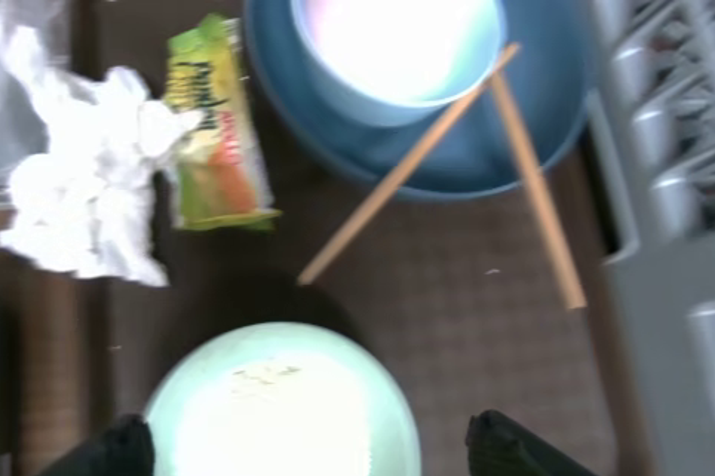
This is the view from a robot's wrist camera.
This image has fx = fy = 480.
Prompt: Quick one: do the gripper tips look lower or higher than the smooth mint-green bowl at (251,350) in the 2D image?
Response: Lower

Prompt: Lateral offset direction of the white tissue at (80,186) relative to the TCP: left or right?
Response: Left

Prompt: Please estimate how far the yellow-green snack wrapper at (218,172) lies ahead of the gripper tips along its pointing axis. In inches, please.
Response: 7.6 inches

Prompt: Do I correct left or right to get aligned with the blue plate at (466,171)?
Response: Right

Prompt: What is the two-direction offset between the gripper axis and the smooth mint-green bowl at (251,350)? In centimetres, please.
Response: Left by 2.6 centimetres; down by 6.8 centimetres

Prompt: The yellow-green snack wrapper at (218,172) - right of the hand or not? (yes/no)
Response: No

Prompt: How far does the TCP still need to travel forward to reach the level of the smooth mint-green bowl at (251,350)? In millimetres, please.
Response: 124 millimetres

